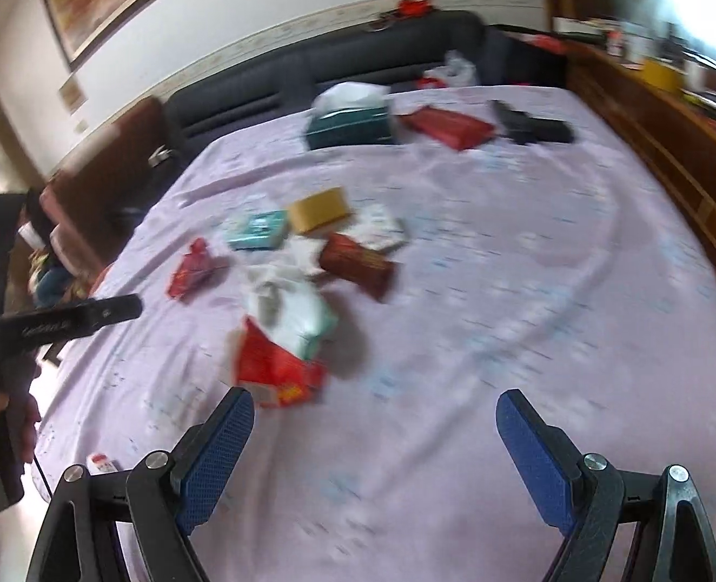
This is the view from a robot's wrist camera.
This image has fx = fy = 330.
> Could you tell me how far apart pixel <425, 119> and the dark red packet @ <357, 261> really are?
34.3 centimetres
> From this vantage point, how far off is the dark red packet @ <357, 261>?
About 29.2 centimetres from the camera.
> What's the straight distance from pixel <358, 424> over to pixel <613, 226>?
Around 32.9 centimetres.
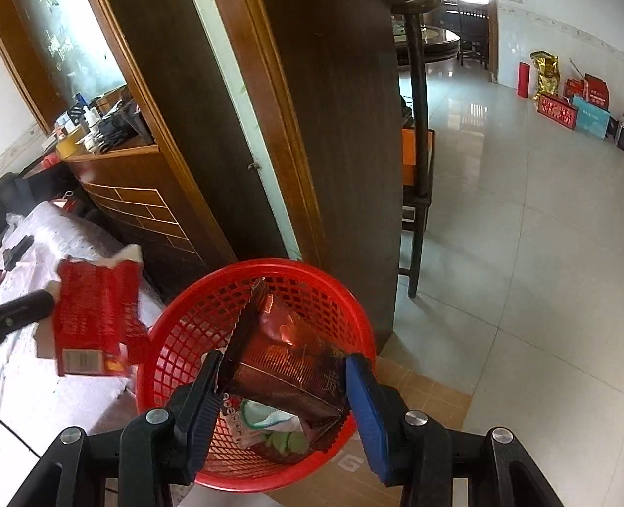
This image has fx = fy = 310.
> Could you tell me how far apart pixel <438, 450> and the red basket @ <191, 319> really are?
27.8 centimetres
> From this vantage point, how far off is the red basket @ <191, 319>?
About 29.0 centimetres from the camera.
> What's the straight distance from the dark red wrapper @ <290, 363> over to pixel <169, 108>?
Around 43.6 centimetres.
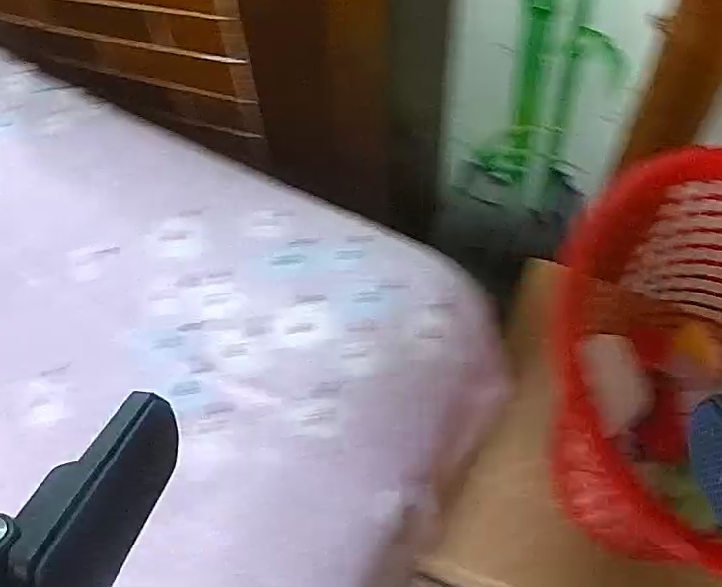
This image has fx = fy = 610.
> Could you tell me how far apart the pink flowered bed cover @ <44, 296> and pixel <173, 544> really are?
13.8 centimetres
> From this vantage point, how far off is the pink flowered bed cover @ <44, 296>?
About 27.5 centimetres from the camera.
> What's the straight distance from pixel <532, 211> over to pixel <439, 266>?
Around 48.7 centimetres.
